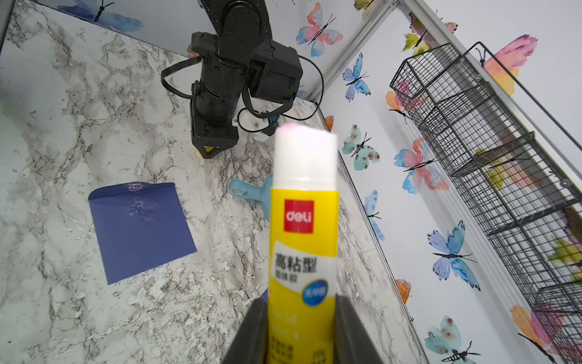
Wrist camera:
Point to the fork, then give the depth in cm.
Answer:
Not in the image
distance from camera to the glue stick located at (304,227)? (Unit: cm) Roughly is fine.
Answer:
About 7 cm
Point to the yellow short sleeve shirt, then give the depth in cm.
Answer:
Can't see any yellow short sleeve shirt
